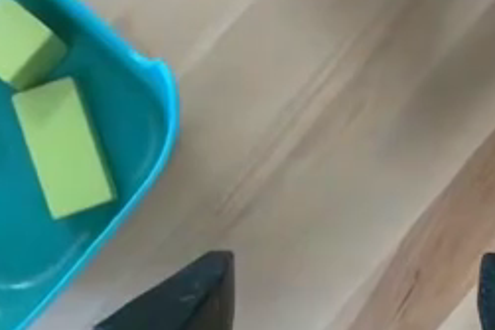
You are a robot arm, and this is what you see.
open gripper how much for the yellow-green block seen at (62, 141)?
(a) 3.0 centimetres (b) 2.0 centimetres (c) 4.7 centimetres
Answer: a
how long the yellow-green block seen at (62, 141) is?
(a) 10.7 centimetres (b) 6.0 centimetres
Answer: b
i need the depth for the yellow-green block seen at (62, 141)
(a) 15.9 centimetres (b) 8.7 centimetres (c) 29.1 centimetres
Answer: c
